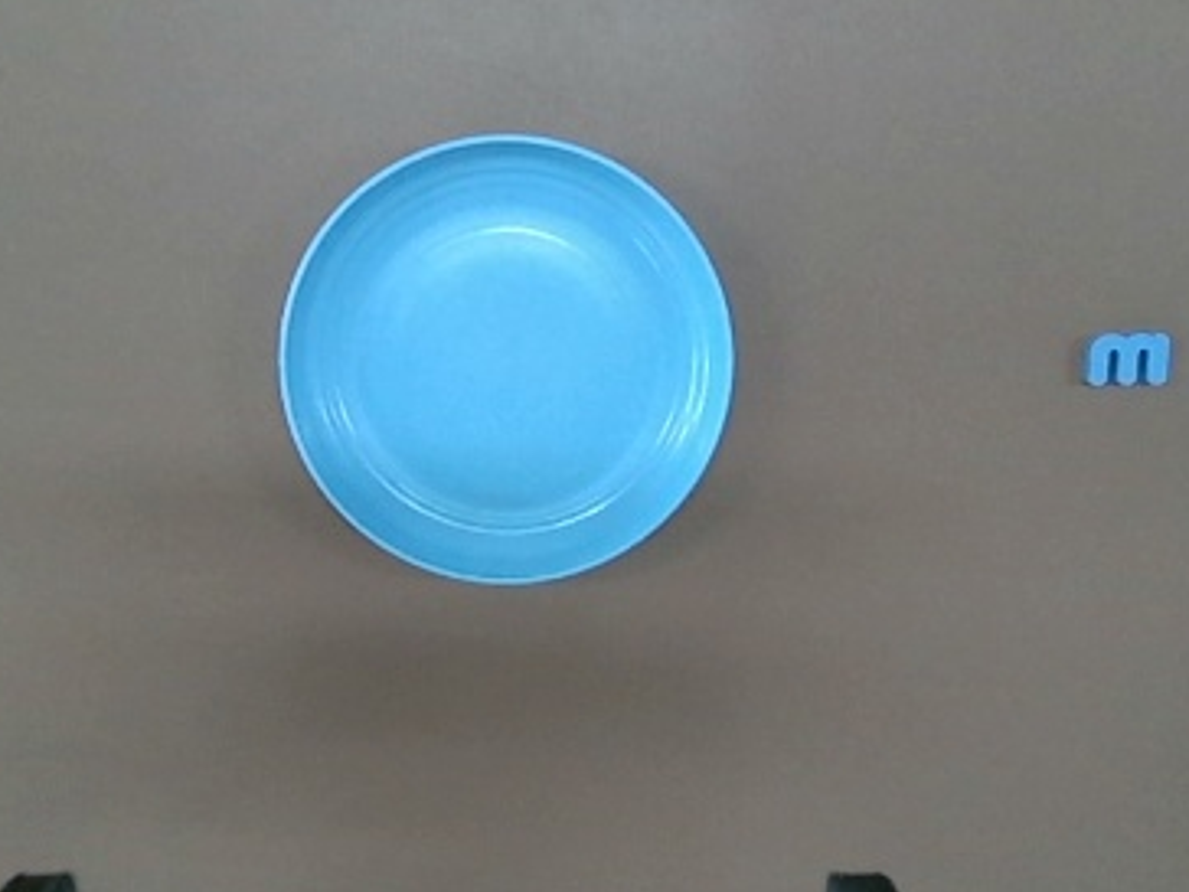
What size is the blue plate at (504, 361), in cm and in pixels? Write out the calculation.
True span ≈ 19.6 cm
Edge pixels: (279, 359), (733, 359)
Span in the image = 733 - 279 = 454 px
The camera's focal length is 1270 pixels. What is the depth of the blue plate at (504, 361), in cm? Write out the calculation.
Depth = focal length * true span / span in the image = 1270 * 19.6 / 454 = 54.8 cm
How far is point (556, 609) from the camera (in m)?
0.595
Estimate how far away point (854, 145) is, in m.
0.559
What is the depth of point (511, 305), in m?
0.562
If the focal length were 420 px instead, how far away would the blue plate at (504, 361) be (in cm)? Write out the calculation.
Depth = focal length * true span / span in the image = 420 * 19.6 / 454 = 18.1 cm
